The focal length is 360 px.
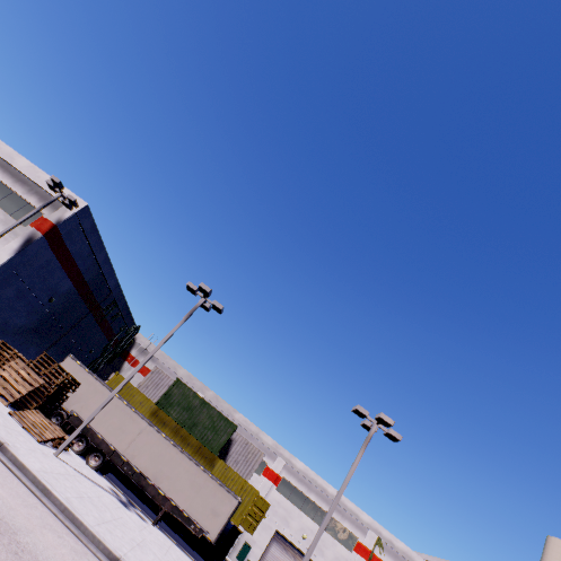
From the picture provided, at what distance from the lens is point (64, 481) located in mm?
12052

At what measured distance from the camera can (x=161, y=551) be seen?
47.2 ft

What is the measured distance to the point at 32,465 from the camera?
35.1ft

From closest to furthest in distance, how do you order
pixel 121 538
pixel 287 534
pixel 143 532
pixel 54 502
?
pixel 54 502, pixel 121 538, pixel 143 532, pixel 287 534

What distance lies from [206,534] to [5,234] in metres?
20.3

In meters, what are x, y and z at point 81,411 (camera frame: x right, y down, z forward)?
(-13.25, 8.74, 22.64)

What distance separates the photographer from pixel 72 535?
927 cm

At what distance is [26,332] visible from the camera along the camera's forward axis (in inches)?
982

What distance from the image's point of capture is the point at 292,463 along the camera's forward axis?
37.6 metres

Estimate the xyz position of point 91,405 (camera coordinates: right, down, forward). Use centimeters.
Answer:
(-1271, 846, 2295)

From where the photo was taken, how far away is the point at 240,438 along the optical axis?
30.2 metres

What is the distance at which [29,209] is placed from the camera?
2234 cm

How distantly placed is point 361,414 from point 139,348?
30.8 metres

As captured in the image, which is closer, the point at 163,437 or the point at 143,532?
the point at 143,532

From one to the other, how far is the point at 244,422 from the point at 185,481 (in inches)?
675

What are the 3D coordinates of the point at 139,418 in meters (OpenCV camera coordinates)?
(-9.52, 9.27, 23.16)

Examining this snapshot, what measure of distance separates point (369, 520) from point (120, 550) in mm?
33422

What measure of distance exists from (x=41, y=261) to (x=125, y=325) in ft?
55.0

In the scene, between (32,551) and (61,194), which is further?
(61,194)

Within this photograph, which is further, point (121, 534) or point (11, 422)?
point (11, 422)

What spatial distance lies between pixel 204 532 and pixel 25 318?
18.6 metres

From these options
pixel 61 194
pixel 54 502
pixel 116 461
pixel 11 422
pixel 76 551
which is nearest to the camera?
pixel 76 551

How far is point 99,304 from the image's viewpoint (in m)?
31.0
